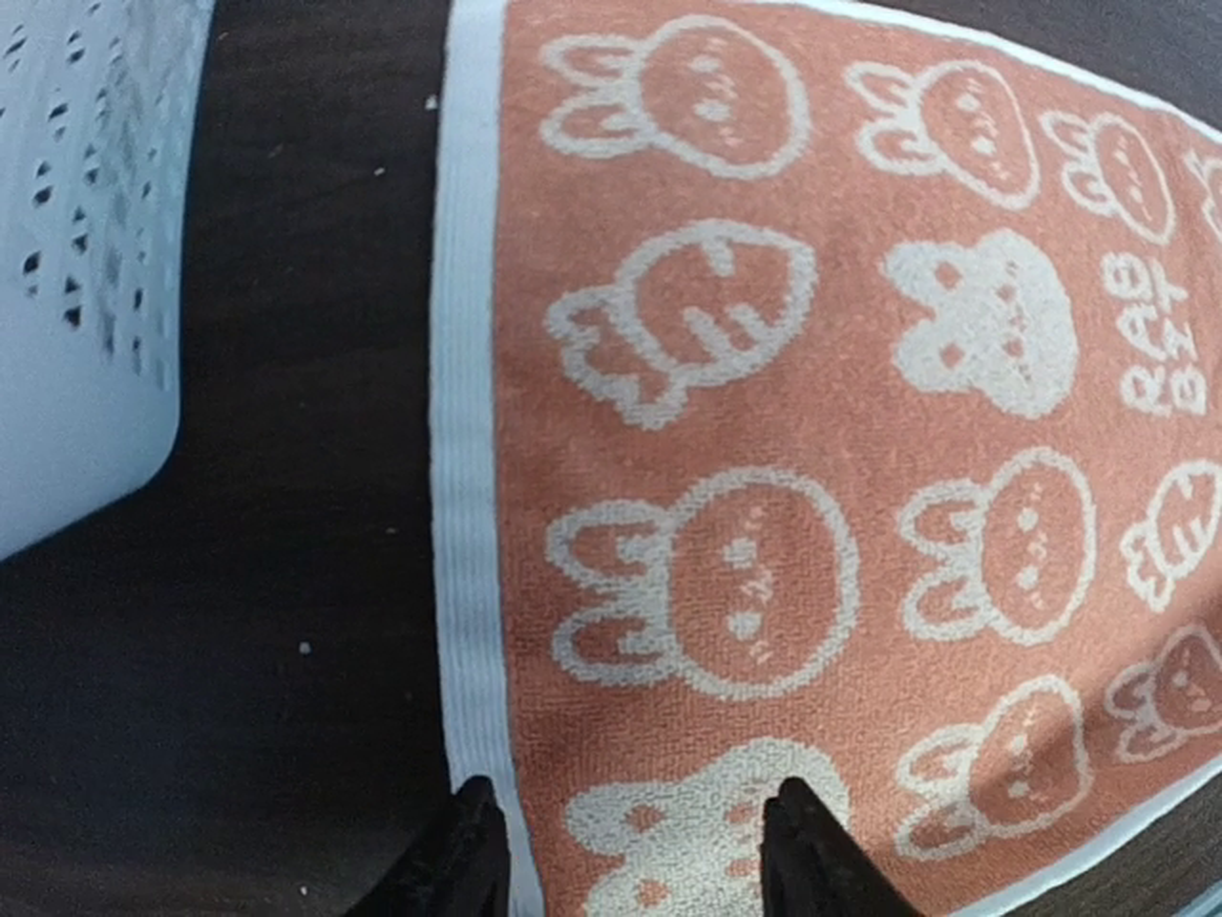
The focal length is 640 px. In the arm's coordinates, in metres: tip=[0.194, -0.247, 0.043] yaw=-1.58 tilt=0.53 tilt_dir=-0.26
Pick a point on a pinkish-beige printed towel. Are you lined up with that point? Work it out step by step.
Pinkish-beige printed towel: at (829, 300)
Spot straight below the gripper: (610, 746)
Gap right in the image ≈ 0.048 m
Gap up in the image ≈ 0.096 m
Image right, in the arm's axes = (cos(yaw), sin(yaw)) = (cos(-1.58), sin(-1.58)) = (-0.009, -1.000)
Image up, in the arm's axes = (-sin(yaw), cos(yaw)) = (1.000, -0.009)
Move = gap right × image right + gap up × image up = 0.048 × (-0.009, -1.000) + 0.096 × (1.000, -0.009) = (0.096, -0.049) m
Target = tip + move = (0.194, -0.247) + (0.096, -0.049) = (0.290, -0.296) m
Distance to move = √(0.096² + (-0.049)²) = 0.108 m
Lined up (within 0.02 m)? 0.108 ≥ 0.02, so no
